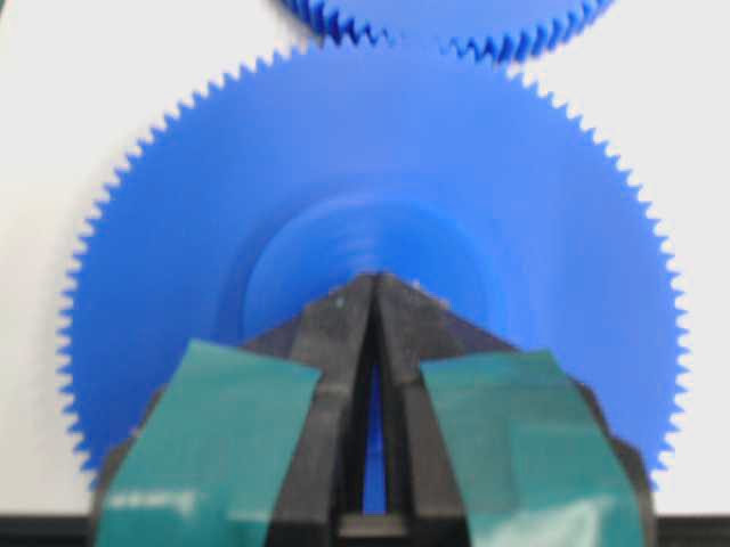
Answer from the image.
- The spot at pixel (504, 258) is how far from the camera? Round it. Answer in a sentence.
- That's 6 inches.
- How far do you reckon the spot at pixel (139, 106) is from the spot at pixel (616, 394)? Round it. Tell me briefly.
- 5 inches
- Depth to the spot at pixel (402, 174), please. Round it. Tell me briefly.
- About 6 inches.
- Between the spot at pixel (544, 528) and the spot at pixel (139, 106), which is nearer the lens? Answer in a sentence.
- The spot at pixel (544, 528) is closest.
- How far is it from the spot at pixel (544, 528) over to the spot at pixel (530, 299)? Round it. Answer in a sentence.
- I'd say 4 inches.
- What's the camera depth reading for the spot at pixel (530, 299)? Round it. Answer in a sentence.
- I'd estimate 6 inches.
- Along the viewing direction, how far away is the spot at pixel (210, 114)? Round it. Answer in a sentence.
- That's 6 inches.
